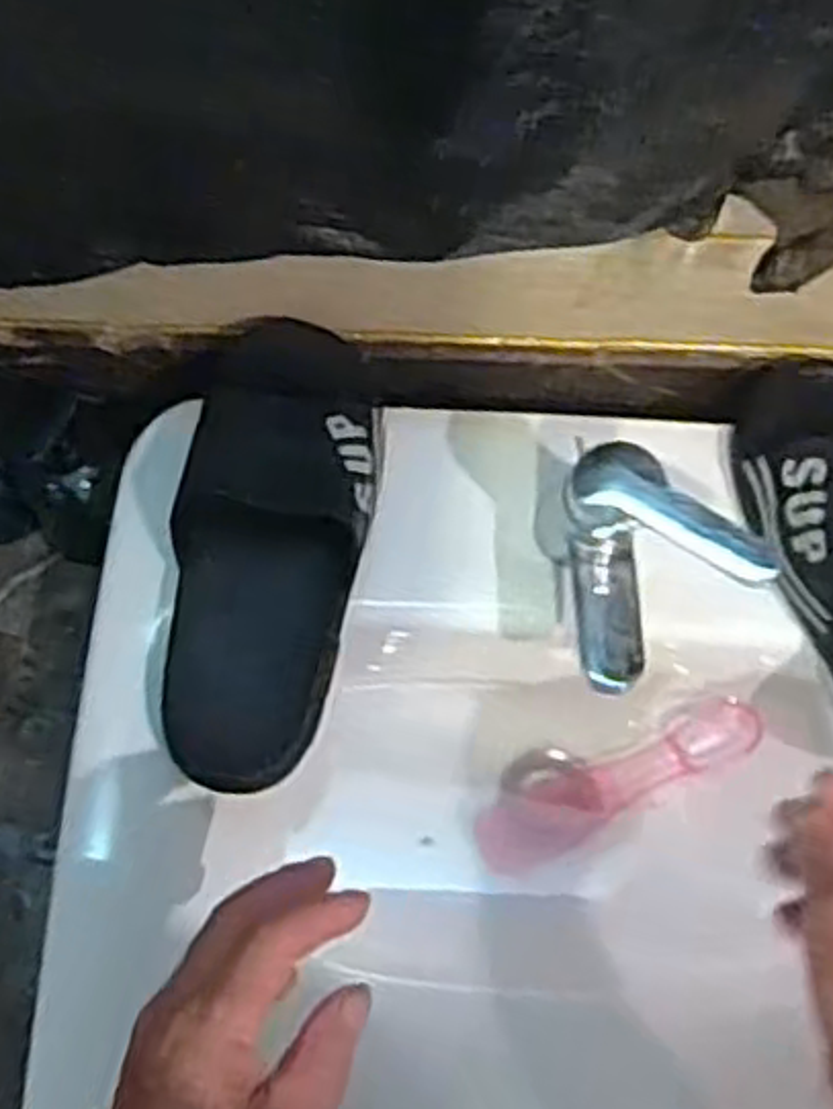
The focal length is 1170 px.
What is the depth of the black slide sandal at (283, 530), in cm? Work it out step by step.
Edges: (315, 326), (200, 785)
Real span across the line of sight: about 26.8 cm
Span in the image = sqrt((315 - 200)^2 + (785 - 326)^2) = 473 px
Distance from the camera = focal length * real span / span in the image = 1170 * 26.8 / 473 = 66.3 cm
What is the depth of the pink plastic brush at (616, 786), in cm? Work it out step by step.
Edges: (476, 843), (750, 706)
Real span across the line of sight: about 18.8 cm
Span in the image = sqrt((750 - 476)^2 + (843 - 706)^2) = 306 px
Distance from the camera = focal length * real span / span in the image = 1170 * 18.8 / 306 = 71.9 cm
